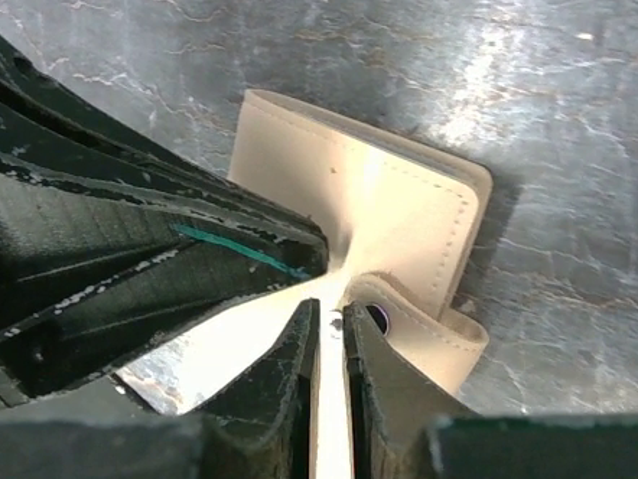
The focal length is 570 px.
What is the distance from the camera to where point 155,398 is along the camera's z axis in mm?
245

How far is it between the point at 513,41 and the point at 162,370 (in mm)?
184

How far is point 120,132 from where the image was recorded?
131 millimetres

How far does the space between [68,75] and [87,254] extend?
0.417 ft

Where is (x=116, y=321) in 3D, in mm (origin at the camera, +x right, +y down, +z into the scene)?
(-51, 21, 145)

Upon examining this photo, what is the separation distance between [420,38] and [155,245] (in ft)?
0.28

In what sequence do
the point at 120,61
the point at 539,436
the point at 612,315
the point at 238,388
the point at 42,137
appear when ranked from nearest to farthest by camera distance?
the point at 539,436 → the point at 238,388 → the point at 42,137 → the point at 612,315 → the point at 120,61

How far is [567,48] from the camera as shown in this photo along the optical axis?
128 millimetres

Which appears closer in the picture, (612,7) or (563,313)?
(612,7)

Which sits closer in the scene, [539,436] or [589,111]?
[539,436]

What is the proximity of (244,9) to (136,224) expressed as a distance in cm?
8.3

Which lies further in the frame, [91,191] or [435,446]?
[91,191]

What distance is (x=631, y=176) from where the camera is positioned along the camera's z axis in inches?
4.99

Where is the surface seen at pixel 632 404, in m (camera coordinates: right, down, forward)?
(0.079, 0.041, 0.138)

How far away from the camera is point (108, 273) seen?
0.13 m

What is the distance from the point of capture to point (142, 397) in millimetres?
251

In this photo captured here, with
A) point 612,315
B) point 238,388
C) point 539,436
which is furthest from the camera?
point 612,315

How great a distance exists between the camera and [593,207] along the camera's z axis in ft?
0.43

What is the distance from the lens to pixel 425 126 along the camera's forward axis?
0.15 meters

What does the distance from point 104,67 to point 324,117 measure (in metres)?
0.10

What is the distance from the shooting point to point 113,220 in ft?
0.41

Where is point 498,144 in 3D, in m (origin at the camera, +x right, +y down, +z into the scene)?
(0.045, -0.024, 0.141)

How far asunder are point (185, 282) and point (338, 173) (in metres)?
0.05
